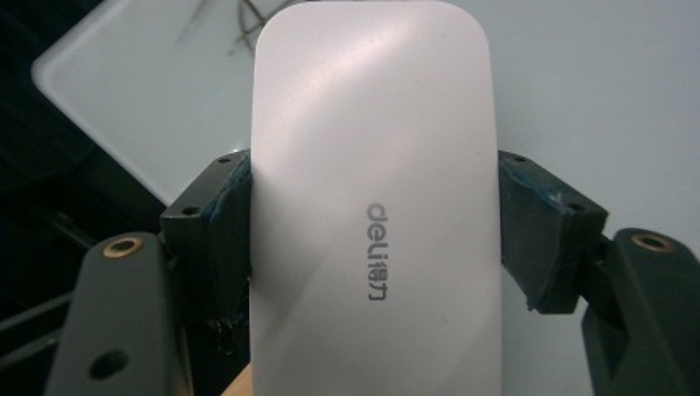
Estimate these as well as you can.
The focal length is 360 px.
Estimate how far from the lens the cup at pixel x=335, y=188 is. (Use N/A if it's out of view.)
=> N/A
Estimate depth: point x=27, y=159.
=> Looks like 144.8 centimetres.
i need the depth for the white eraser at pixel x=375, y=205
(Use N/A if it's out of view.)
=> 9.8 centimetres, roughly.
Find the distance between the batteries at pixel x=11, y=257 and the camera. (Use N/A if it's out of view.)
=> N/A
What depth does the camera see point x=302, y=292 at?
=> 9.7 centimetres from the camera.
